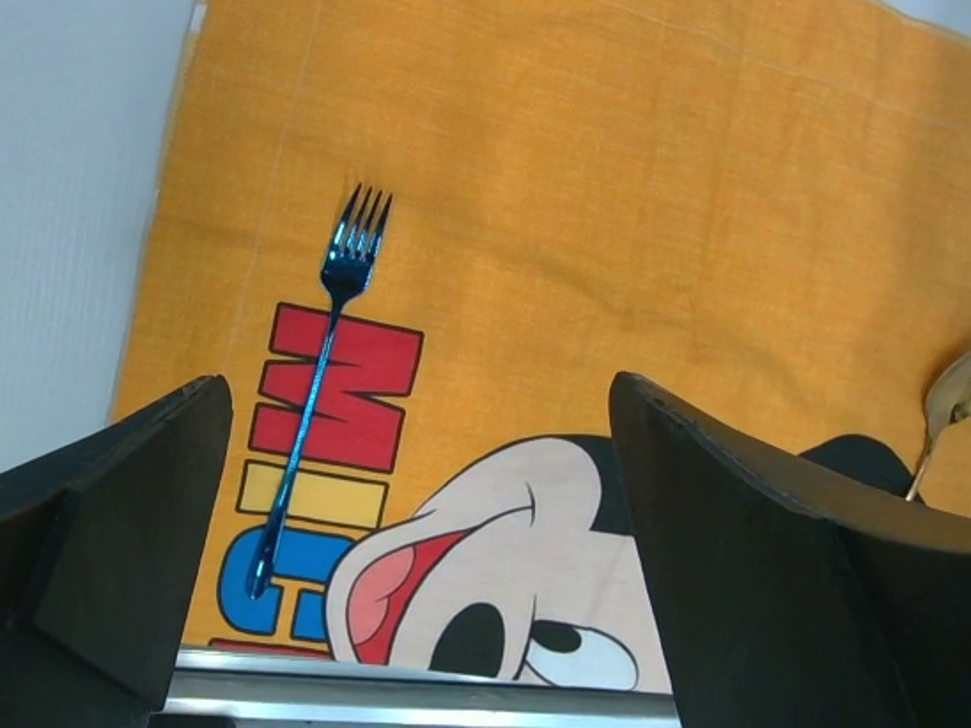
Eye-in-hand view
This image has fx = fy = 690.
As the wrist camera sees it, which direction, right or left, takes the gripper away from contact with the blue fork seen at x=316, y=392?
right
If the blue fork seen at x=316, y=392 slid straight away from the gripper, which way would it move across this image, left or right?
left
